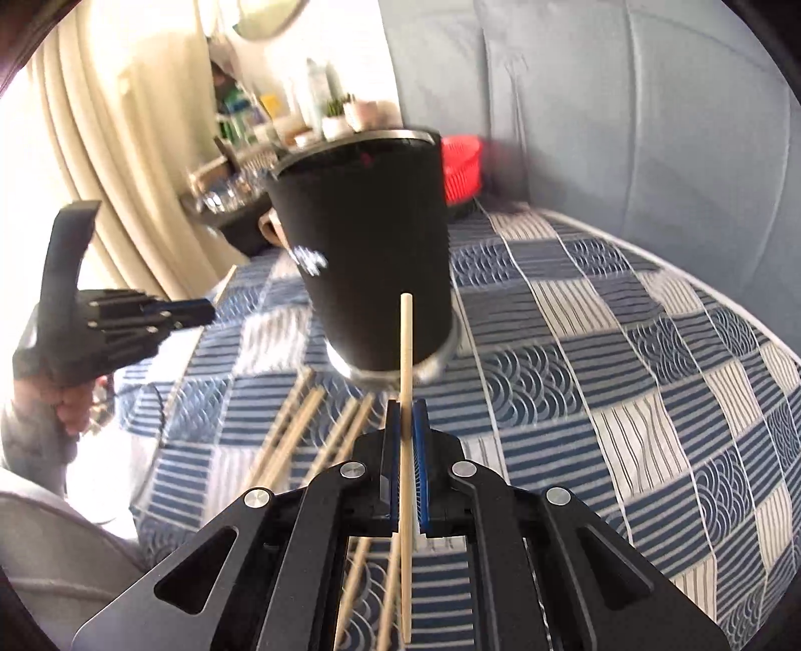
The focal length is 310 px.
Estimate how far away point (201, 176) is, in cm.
47.8
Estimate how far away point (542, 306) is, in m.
0.266
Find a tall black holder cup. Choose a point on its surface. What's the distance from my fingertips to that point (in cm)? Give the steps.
Where the fingertips would meet: at (402, 418), depth ≈ 12.9 cm
Tall black holder cup: at (366, 261), depth ≈ 15.7 cm
Forward = object depth − fingertip depth = 15.7 − 12.9 = 2.8 cm
Right of the fingertips ≈ -1.8 cm
Down from the fingertips ≈ -7.4 cm
Distance = √(forward² + right² + down²) = √(2.8² + (-1.8)² + (-7.4)²) = 8.1 cm
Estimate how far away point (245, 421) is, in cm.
22.7
